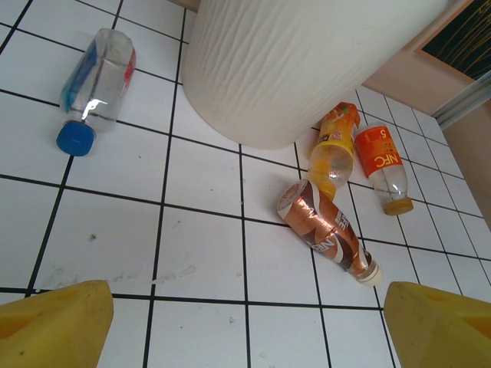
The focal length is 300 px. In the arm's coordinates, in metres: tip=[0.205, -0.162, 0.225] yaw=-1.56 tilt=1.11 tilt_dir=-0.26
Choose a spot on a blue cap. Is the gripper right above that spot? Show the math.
Blue cap: at (75, 138)
Spot straight below the gripper: (126, 350)
Offset right in the picture: about -0.090 m
Offset up in the picture: about 0.172 m
Picture right, in the arm's axes = (cos(yaw), sin(yaw)) = (cos(-1.56), sin(-1.56)) = (0.011, -1.000)
Picture up, in the arm's axes = (-sin(yaw), cos(yaw)) = (1.000, 0.011)
Move = offset right * picture right + offset up * picture up = -0.090 * (0.011, -1.000) + 0.172 * (1.000, 0.011) = (0.171, 0.092) m
New position = tip + move = (0.205, -0.162) + (0.171, 0.092) = (0.376, -0.070) m
Distance to move = sqrt(0.171^2 + 0.092^2) = 0.194 m
Lined up (within 0.02 m)? 0.194 >= 0.02, so no
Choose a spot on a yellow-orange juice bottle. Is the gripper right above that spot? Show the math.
Yellow-orange juice bottle: at (331, 159)
Spot straight below the gripper: (126, 350)
Offset right in the picture: about 0.228 m
Offset up in the picture: about 0.254 m
Picture right, in the arm's axes = (cos(yaw), sin(yaw)) = (cos(-1.56), sin(-1.56)) = (0.011, -1.000)
Picture up, in the arm's axes = (-sin(yaw), cos(yaw)) = (1.000, 0.011)
Move = offset right * picture right + offset up * picture up = 0.228 * (0.011, -1.000) + 0.254 * (1.000, 0.011) = (0.257, -0.225) m
New position = tip + move = (0.205, -0.162) + (0.257, -0.225) = (0.462, -0.387) m
Distance to move = sqrt(0.257^2 + (-0.225)^2) = 0.342 m
Lined up (within 0.02 m)? 0.342 >= 0.02, so no
